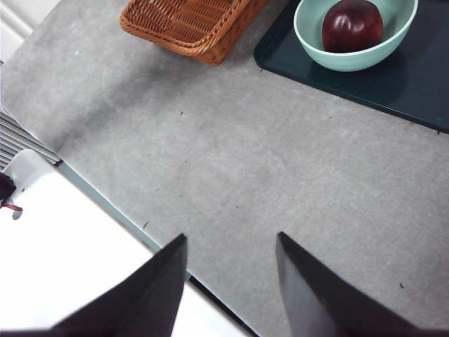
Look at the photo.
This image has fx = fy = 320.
Starting from the centre of the picture, which direction leads toward the glossy maroon plum, right or left?

right

Which side of the glossy maroon plum is its far side from the gripper, right or left, as the camera sees it?

right

